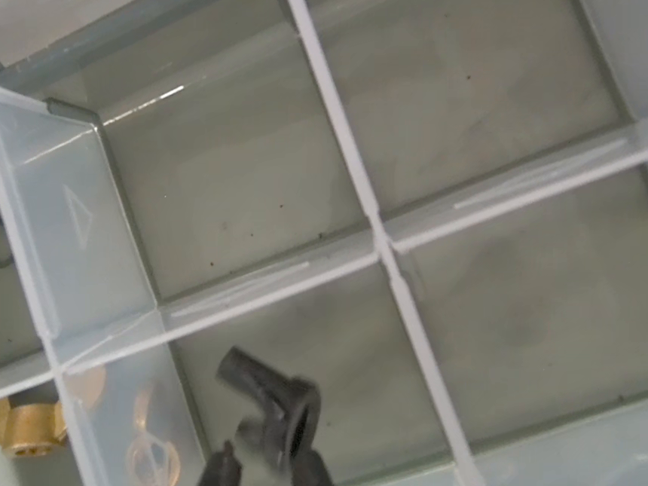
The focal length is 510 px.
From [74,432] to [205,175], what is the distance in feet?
0.257

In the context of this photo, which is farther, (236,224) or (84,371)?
(236,224)

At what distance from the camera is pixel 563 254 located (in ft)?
0.494

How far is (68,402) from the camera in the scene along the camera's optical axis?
0.103m

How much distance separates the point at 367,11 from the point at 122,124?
0.083 m

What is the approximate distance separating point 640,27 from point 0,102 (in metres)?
0.150

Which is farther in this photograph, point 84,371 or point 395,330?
point 395,330

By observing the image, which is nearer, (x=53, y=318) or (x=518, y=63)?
(x=53, y=318)

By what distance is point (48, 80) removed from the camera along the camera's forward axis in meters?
0.119

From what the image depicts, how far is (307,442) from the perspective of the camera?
108mm

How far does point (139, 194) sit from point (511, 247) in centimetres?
11.2

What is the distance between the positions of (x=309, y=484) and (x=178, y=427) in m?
0.077

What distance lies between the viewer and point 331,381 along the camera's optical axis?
15.7cm

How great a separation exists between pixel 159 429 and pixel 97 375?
0.030 m

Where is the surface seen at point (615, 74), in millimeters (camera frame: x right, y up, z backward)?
(77, 43, -144)

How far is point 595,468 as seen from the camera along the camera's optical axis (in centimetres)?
13.0

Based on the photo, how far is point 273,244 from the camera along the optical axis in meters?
0.155

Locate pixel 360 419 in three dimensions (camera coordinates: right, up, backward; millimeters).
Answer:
(9, -48, -157)

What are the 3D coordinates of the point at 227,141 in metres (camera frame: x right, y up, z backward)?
(-0.031, 0.030, -0.153)

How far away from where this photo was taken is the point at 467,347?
15.4 cm

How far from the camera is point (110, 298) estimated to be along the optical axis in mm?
131
